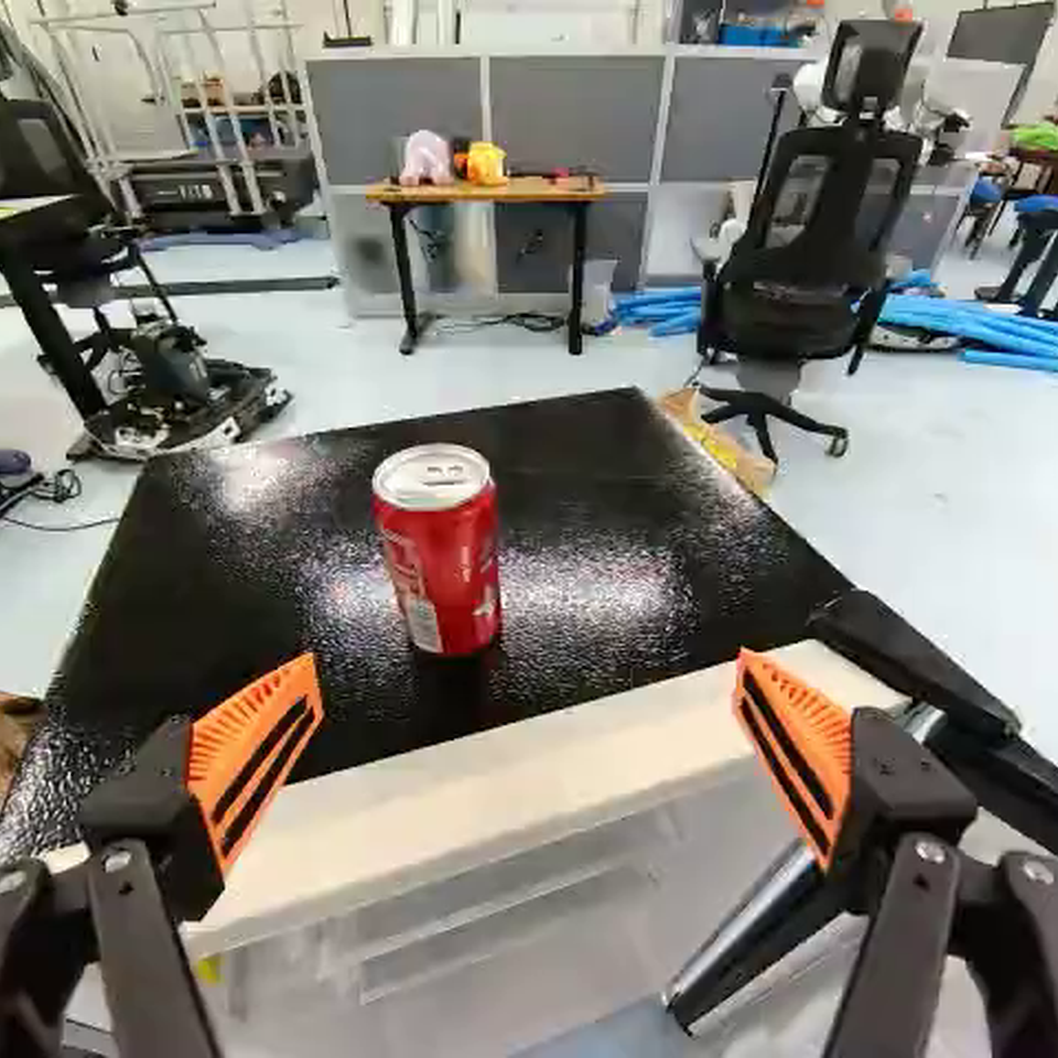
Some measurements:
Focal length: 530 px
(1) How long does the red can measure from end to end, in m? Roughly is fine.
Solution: 0.1
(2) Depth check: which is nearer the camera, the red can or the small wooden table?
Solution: red can
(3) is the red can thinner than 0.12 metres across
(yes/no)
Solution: yes
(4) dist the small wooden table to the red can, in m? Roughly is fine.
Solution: 2.5
